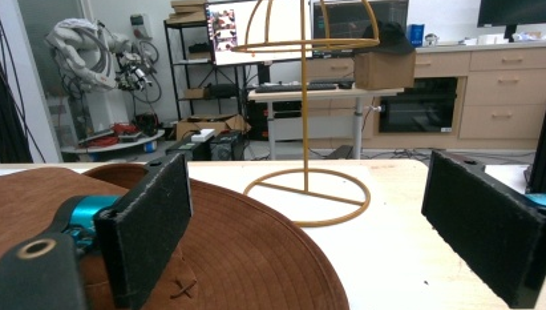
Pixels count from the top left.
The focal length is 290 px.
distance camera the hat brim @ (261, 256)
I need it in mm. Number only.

222

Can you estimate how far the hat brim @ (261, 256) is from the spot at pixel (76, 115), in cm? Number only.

307.1

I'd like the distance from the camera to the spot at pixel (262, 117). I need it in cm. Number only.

280.0

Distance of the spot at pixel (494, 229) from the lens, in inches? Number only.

2.8

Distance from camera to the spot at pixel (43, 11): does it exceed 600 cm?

no

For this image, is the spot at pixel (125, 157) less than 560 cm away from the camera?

yes

